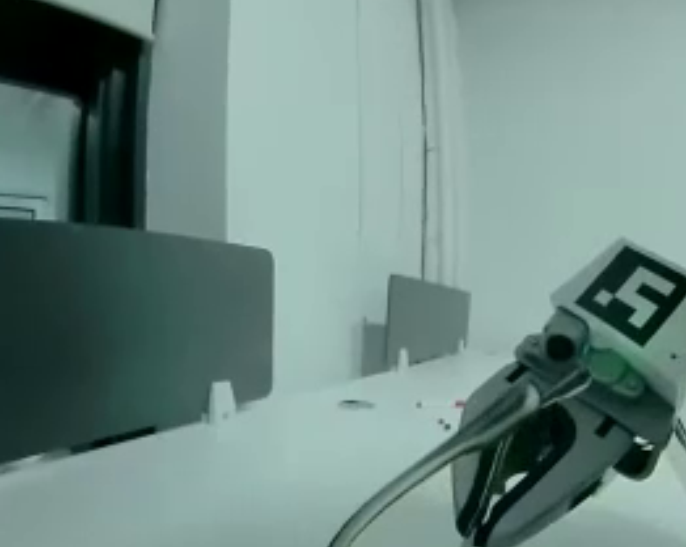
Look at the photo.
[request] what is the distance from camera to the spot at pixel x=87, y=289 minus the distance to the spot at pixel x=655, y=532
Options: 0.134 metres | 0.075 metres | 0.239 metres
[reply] 0.134 metres
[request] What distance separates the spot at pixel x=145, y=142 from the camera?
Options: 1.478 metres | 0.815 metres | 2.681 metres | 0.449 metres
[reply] 0.815 metres
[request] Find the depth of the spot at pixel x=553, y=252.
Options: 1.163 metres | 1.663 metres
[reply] 1.663 metres
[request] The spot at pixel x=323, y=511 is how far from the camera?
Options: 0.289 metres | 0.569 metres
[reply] 0.289 metres
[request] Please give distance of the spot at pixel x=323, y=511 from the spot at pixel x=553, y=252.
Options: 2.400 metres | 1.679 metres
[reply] 1.679 metres
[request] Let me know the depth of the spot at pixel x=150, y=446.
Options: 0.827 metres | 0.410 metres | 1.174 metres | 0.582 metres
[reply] 0.410 metres
